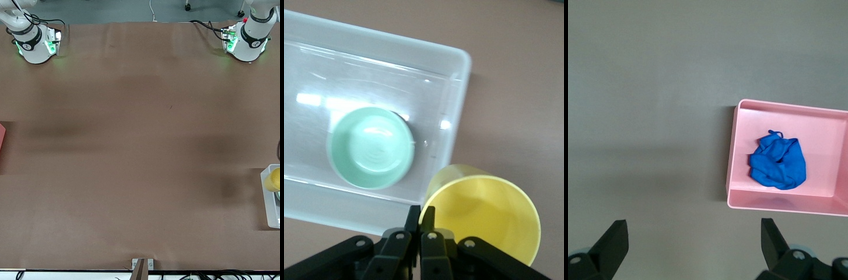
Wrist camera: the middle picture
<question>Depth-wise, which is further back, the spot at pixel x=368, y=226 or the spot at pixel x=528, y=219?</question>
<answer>The spot at pixel x=368, y=226 sits farther back.</answer>
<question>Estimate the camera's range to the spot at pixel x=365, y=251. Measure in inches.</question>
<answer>Looks like 4 inches.</answer>
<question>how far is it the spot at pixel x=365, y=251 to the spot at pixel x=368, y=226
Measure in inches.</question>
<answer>Straight line: 8 inches.</answer>
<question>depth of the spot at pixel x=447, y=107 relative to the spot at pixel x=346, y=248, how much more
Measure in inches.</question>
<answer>Depth difference is 10 inches.</answer>
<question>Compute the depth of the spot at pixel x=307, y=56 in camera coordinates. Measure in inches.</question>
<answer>Approximately 14 inches.</answer>
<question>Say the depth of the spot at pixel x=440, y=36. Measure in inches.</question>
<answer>Looks like 14 inches.</answer>
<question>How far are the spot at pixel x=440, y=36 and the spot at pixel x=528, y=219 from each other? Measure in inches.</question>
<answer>Approximately 12 inches.</answer>
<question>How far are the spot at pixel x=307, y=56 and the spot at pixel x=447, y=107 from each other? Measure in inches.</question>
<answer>Somewhere around 9 inches.</answer>
